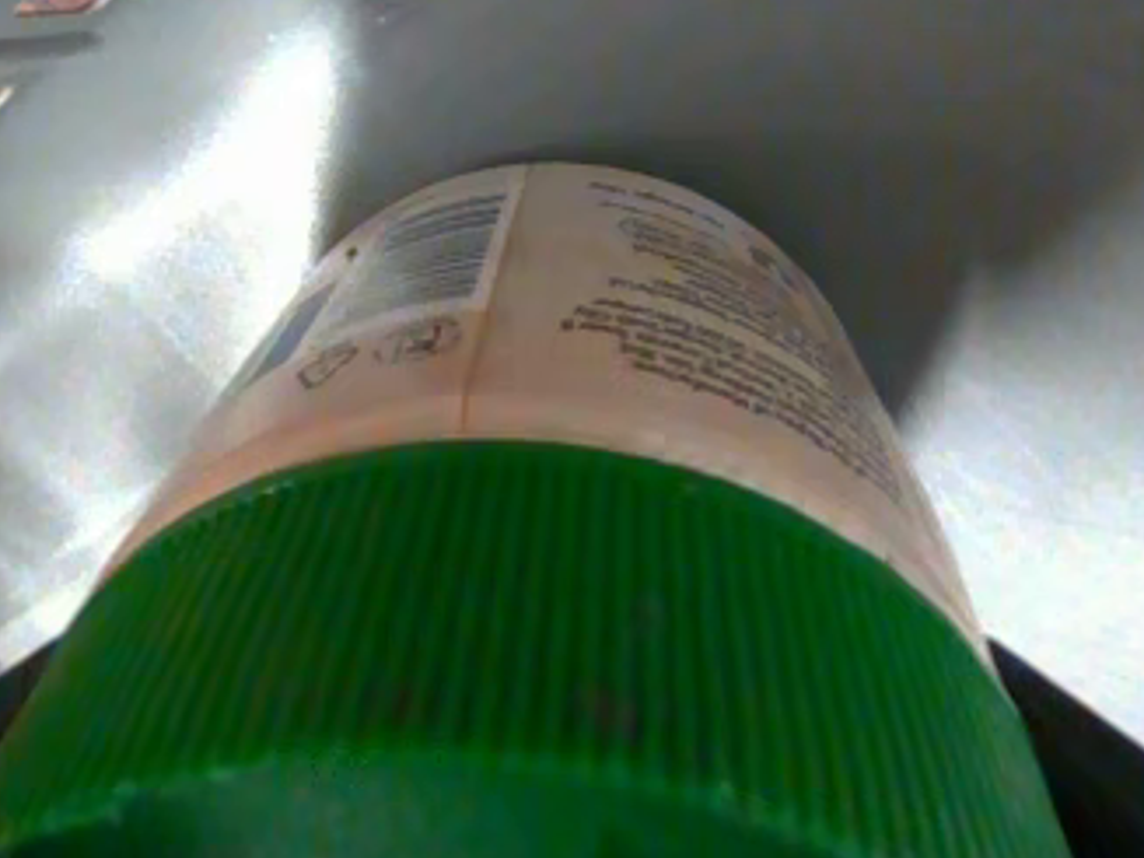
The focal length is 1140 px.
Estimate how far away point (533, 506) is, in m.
0.065
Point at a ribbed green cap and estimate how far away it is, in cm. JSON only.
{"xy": [491, 681], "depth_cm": 5.5}
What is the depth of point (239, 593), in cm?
6.3
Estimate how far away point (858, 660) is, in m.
0.063
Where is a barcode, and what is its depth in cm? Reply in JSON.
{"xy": [421, 264], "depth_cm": 9.8}
